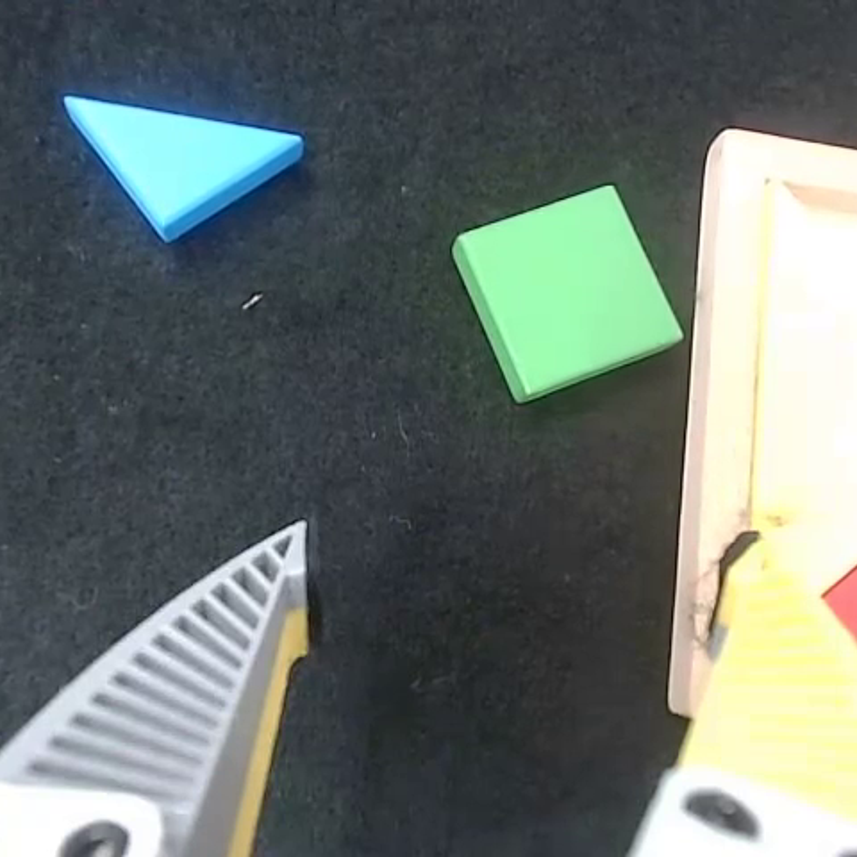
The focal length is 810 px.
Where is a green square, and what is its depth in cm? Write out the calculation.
Position in the image: (568, 291)
Endpoints: (530, 209), (601, 373)
Size in the image = sqrt((601 - 530)^2 + (373 - 209)^2) = 179 px
Physical size ≈ 3.6 cm
Distance from the camera = focal length * physical size / size in the image = 810 * 3.6 / 179 = 16.3 cm
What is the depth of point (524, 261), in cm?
16.2
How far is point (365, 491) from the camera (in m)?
0.156
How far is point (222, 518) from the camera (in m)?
0.153
